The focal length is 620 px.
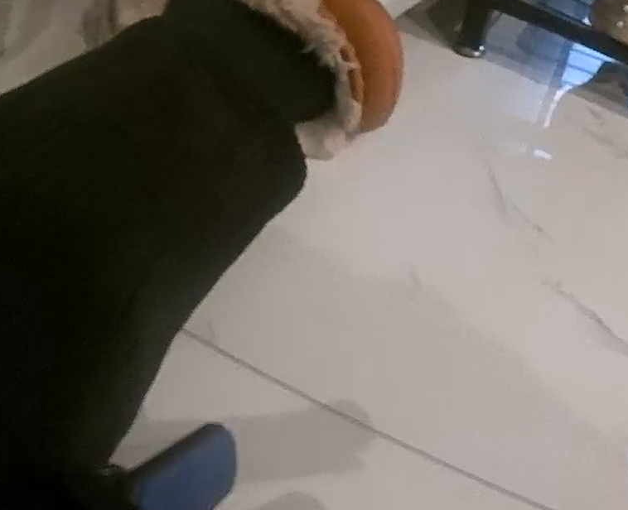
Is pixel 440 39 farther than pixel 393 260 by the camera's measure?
Yes

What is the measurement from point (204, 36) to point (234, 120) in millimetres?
58

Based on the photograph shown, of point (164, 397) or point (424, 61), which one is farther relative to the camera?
point (424, 61)

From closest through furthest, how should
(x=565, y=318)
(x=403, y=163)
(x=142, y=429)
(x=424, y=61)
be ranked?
(x=142, y=429), (x=565, y=318), (x=403, y=163), (x=424, y=61)

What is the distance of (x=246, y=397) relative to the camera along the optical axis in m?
0.258

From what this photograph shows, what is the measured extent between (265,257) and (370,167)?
9.7 centimetres

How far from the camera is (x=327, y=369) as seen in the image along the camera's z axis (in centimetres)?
27.0

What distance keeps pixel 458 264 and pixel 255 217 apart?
11.0 cm

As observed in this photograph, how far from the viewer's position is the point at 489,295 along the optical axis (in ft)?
1.001

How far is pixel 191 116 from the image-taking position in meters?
0.262

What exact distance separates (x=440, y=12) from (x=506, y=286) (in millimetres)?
332

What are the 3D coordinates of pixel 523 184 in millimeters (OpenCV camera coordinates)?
(131, -46, 369)

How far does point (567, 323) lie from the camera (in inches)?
11.61

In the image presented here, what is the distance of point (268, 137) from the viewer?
29.9 centimetres

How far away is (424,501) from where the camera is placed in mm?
228

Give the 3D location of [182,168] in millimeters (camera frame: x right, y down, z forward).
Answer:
(-55, -36, 251)

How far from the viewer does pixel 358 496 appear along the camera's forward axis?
22.9 centimetres
